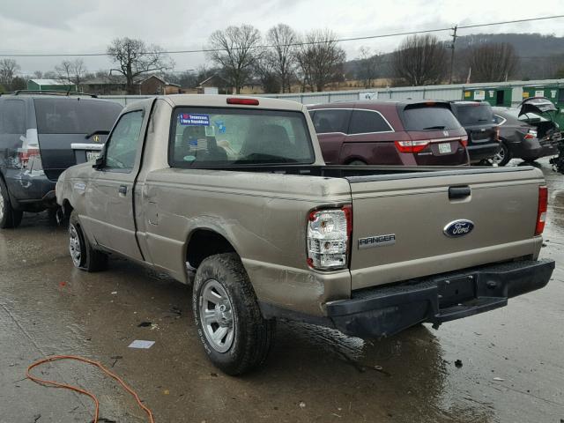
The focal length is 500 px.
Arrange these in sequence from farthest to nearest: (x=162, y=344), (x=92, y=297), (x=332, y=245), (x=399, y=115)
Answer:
(x=399, y=115) → (x=92, y=297) → (x=162, y=344) → (x=332, y=245)

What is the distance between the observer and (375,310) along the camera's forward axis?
2.67 metres

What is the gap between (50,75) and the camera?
6769 cm

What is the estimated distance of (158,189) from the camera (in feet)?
12.5

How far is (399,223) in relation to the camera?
280 centimetres

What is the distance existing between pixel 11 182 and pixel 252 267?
19.0 feet

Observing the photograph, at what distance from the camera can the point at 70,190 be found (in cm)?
561

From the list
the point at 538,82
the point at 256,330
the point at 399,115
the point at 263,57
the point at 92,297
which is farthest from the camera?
the point at 263,57

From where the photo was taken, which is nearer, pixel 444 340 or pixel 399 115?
pixel 444 340

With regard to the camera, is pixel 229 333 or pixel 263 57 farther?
pixel 263 57

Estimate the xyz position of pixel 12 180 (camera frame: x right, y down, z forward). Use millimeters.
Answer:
(-3908, -454, 7281)

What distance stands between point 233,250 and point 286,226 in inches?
33.7

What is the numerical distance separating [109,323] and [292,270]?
2317mm

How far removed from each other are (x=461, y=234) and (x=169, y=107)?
247 centimetres

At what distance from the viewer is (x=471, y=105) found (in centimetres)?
1201

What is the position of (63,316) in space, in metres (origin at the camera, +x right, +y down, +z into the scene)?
(-1.96, 0.94, 4.50)

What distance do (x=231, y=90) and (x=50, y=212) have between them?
60.9 meters

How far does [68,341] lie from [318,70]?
7244 centimetres

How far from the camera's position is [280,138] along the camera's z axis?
15.2 ft

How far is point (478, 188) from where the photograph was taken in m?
3.11

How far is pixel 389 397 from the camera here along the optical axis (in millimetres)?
3178

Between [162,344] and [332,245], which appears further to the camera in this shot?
[162,344]

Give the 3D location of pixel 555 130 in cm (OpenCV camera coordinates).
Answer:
(760, -224, 1393)
